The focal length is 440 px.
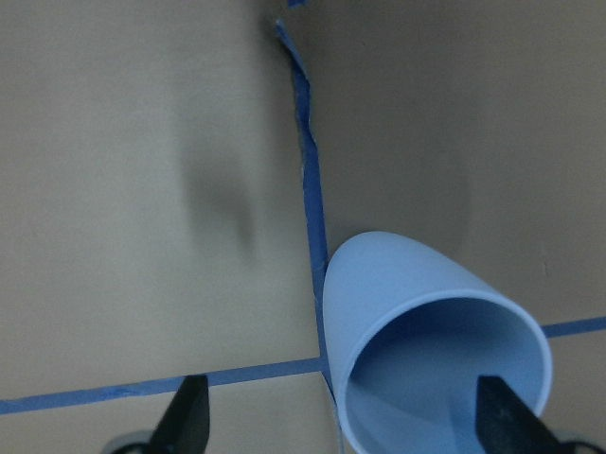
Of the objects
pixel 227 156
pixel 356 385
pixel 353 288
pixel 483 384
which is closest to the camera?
pixel 483 384

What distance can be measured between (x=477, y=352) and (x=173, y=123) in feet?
0.604

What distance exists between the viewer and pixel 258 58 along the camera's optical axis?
21.9cm

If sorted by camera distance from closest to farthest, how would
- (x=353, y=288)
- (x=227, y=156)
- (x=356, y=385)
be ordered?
(x=353, y=288) < (x=356, y=385) < (x=227, y=156)

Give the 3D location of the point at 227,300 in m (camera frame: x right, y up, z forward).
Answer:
(-0.046, -0.042, 0.257)

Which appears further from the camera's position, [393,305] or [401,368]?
[401,368]

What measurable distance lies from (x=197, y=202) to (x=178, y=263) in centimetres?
3.7

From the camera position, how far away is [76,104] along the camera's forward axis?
0.707 ft

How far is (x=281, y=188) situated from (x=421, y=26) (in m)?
0.110

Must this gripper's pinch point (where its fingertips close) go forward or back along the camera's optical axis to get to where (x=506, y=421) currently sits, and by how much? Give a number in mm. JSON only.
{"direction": "back", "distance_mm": 37}

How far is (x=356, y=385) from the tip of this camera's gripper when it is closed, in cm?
5.4

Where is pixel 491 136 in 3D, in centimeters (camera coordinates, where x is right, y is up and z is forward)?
(10.4, 5.2, 24.6)

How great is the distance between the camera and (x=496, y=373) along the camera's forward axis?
186 mm

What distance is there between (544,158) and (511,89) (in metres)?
0.046

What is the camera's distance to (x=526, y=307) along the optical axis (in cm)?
28.3

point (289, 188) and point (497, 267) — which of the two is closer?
point (289, 188)

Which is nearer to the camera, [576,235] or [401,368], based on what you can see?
[401,368]

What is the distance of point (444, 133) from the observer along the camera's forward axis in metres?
0.242

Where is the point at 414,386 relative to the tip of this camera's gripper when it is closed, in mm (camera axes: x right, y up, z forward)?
(41, -20, 56)

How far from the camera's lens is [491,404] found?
0.437 feet

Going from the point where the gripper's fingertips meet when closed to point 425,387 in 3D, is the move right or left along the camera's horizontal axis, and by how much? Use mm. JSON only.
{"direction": "right", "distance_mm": 46}

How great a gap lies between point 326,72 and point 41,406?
25.6 cm

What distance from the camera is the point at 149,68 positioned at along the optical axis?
8.46 inches

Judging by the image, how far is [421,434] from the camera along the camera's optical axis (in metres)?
0.192

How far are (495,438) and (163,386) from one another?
20.3 centimetres

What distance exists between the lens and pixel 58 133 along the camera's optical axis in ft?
0.717

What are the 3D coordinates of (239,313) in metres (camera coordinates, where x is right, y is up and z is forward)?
(-0.039, -0.050, 0.260)
